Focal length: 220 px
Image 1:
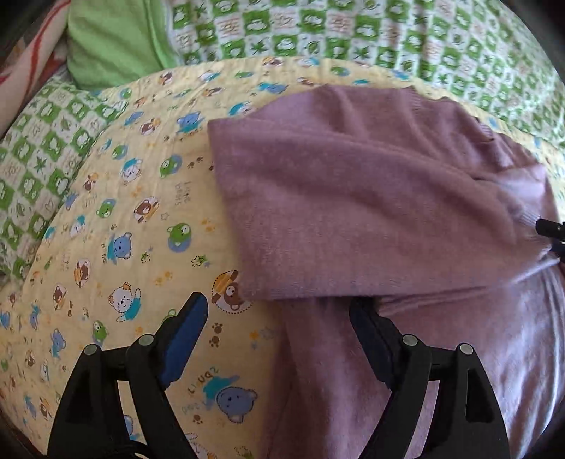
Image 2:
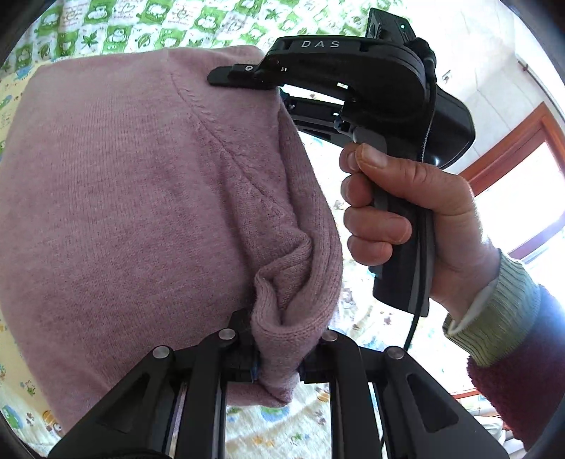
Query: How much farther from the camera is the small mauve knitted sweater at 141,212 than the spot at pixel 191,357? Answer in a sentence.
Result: The additional distance from the camera to the small mauve knitted sweater at 141,212, beyond the spot at pixel 191,357, is 3.7 cm.
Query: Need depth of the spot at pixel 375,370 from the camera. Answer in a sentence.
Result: From the viewpoint of this photo, the spot at pixel 375,370 is 6.2 cm away.
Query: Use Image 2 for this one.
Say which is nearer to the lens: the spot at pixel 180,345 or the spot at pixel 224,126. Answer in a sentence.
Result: Between the spot at pixel 180,345 and the spot at pixel 224,126, the one that comes first in depth is the spot at pixel 180,345.
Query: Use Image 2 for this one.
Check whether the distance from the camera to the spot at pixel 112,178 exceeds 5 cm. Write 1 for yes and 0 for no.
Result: 1
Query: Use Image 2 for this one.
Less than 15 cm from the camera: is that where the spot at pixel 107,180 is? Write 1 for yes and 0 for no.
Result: 1
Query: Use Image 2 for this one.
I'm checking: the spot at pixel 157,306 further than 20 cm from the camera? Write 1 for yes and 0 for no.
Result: 0
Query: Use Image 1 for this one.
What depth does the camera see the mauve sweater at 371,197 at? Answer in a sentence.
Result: The mauve sweater at 371,197 appears at a camera distance of 13.9 cm.
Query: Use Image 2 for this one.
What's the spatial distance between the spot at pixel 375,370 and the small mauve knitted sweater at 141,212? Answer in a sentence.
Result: The estimated distance from the small mauve knitted sweater at 141,212 to the spot at pixel 375,370 is 13.6 cm.
